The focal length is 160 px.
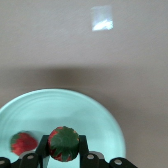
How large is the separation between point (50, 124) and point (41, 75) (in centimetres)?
7.3

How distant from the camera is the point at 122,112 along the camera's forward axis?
24.0 centimetres

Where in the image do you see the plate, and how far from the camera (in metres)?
[100,119], 0.228 metres

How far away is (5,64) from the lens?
0.701 feet

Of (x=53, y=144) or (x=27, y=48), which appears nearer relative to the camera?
(x=53, y=144)

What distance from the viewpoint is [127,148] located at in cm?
25.3

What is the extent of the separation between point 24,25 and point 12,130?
15.0 centimetres

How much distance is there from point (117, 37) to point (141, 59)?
0.155 ft

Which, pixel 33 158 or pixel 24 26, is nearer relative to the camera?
pixel 33 158

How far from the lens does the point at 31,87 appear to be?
0.223 metres

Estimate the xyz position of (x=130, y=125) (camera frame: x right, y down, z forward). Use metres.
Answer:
(0.071, 0.062, 0.245)

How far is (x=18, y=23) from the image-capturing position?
20.4 centimetres

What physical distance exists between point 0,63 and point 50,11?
0.320 feet

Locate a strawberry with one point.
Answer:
[63, 143]

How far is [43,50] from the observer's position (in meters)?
0.214

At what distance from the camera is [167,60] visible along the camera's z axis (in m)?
0.228

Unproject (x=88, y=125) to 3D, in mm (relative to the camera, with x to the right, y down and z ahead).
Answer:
(7, 62, 235)

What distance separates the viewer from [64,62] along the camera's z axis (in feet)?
0.718

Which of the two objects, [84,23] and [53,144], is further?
[84,23]
